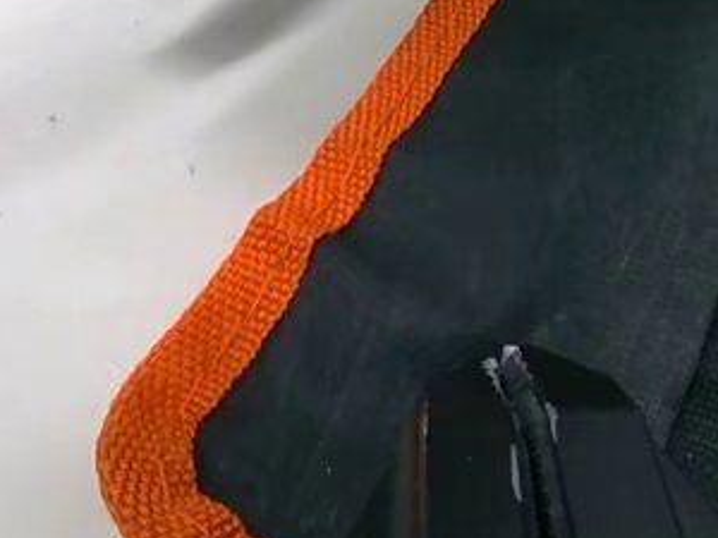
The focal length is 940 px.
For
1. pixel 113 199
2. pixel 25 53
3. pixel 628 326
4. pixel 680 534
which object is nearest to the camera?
pixel 680 534

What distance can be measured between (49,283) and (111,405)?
0.033 m

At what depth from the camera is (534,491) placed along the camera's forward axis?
0.230 feet

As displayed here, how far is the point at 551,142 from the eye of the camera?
0.123 meters

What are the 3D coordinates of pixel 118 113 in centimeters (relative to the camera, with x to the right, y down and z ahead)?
(-3.9, -2.5, 15.7)

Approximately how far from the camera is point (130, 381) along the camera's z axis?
0.109 metres

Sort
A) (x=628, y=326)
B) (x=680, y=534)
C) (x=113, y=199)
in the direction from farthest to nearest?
(x=113, y=199) → (x=628, y=326) → (x=680, y=534)

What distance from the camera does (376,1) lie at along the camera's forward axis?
158mm

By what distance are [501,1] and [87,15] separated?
7.9cm

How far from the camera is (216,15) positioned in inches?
6.57

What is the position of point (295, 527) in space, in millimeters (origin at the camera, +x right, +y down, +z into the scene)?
(-7, 27, 97)

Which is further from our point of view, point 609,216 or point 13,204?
point 13,204

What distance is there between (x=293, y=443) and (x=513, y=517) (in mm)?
41

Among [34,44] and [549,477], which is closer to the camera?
[549,477]

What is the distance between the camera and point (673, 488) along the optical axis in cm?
6.9

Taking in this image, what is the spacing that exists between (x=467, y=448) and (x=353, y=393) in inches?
1.30

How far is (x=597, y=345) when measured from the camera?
0.341 ft

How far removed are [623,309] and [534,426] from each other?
0.112ft

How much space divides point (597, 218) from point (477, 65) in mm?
33

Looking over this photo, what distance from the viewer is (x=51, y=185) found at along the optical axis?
15.0 centimetres

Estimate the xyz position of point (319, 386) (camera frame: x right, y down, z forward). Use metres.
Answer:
(-0.004, 0.013, 0.107)

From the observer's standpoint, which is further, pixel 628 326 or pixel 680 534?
pixel 628 326

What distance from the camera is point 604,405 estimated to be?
0.079 meters
